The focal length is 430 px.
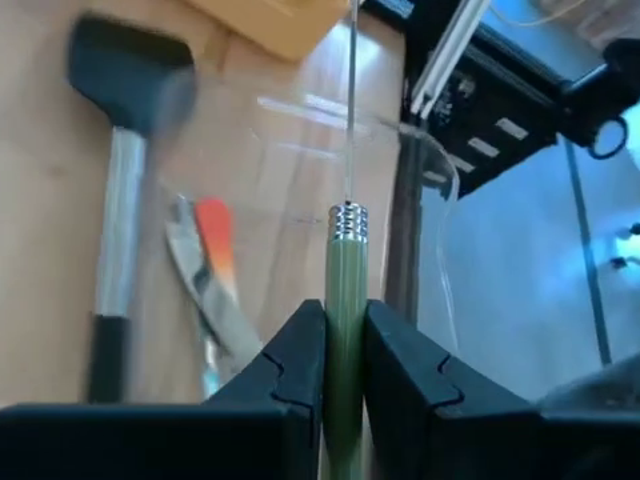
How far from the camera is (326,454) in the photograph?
87 millimetres

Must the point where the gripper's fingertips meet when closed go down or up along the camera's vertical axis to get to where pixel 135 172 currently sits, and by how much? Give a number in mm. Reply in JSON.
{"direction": "up", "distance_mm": 60}

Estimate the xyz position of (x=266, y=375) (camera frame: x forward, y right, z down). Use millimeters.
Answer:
(66, -8, 21)

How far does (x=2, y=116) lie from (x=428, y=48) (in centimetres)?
40.7

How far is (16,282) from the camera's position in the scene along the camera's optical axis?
218 millimetres

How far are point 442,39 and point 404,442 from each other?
0.45 metres

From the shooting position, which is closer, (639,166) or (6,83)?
(6,83)

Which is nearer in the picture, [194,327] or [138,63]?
[194,327]

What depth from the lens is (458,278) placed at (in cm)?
160.4

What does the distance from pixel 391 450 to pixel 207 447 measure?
47 millimetres

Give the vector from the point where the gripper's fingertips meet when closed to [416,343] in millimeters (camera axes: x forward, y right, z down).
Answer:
(-30, 13, -1)

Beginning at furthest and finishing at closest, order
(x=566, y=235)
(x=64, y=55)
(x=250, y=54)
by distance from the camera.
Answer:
1. (x=566, y=235)
2. (x=250, y=54)
3. (x=64, y=55)

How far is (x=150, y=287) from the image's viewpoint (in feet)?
0.82

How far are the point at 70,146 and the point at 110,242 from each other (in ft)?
0.24

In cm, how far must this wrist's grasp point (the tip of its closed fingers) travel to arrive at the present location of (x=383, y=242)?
24.9

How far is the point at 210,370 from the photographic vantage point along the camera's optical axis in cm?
24.4

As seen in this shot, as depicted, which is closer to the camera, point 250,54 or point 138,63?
point 138,63

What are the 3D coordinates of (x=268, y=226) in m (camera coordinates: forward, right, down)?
(0.306, -0.037, -0.010)

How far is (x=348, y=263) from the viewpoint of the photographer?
97 mm

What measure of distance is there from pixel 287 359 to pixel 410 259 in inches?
11.77

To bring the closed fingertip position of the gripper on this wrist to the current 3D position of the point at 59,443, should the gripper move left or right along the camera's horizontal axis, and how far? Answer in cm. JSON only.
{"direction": "left", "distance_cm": 2.6}

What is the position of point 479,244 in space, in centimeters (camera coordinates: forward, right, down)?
(173.9, 62.9, 1.9)

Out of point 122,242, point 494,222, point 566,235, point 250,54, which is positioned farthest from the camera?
point 566,235

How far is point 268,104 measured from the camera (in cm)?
35.1

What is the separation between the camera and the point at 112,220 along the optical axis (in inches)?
9.34

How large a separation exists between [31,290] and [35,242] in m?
0.03

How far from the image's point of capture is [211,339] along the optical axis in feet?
0.82
